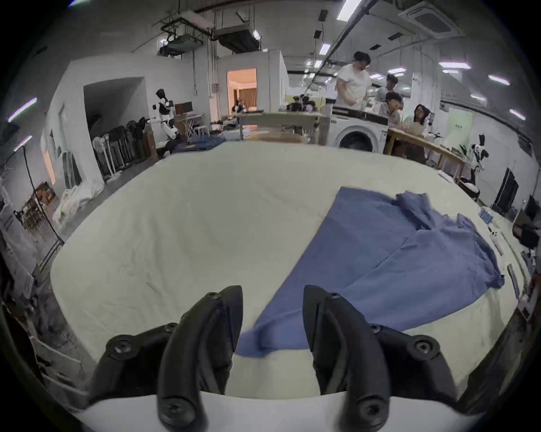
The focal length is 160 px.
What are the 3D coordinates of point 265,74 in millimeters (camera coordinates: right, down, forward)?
(-178, -5025, 4226)

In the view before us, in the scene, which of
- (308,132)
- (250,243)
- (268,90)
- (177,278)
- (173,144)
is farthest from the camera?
(268,90)

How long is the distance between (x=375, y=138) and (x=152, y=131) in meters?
4.955

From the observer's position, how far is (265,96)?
15.597 feet

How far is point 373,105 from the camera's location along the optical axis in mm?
1035

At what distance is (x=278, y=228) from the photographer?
0.309m

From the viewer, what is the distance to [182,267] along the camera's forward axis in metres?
0.237

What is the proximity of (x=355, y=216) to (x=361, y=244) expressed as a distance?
8.4 centimetres

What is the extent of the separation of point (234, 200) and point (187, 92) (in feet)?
19.985

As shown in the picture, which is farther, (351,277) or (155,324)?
(351,277)

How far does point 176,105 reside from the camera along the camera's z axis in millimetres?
3505

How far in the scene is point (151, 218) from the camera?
0.331 meters

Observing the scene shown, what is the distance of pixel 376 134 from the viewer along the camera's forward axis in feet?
3.751

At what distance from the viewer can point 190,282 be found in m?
0.218

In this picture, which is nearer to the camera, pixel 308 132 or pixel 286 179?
pixel 286 179

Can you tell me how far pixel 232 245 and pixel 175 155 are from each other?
77.6 cm

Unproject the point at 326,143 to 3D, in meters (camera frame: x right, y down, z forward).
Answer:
(0.513, -0.666, 1.315)

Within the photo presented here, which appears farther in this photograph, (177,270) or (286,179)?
(286,179)

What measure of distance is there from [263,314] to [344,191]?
364 mm

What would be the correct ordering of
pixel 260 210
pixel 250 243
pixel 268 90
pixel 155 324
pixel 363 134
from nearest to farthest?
pixel 155 324, pixel 250 243, pixel 260 210, pixel 363 134, pixel 268 90

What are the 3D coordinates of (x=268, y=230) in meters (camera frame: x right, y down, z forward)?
(-0.005, 0.026, 0.306)

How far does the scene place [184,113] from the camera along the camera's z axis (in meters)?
3.785

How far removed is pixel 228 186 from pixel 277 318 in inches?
14.35
